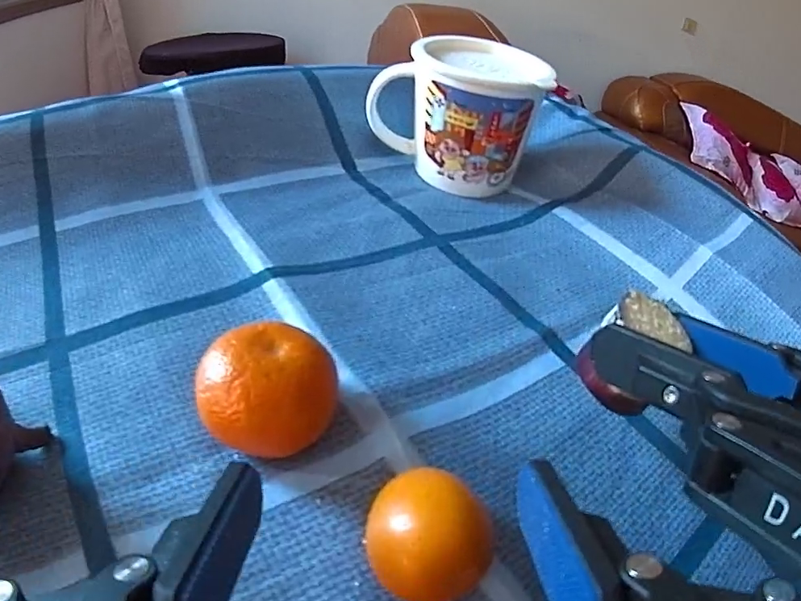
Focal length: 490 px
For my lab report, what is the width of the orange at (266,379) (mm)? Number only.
45
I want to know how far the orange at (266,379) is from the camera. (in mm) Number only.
143
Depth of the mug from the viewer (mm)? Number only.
267
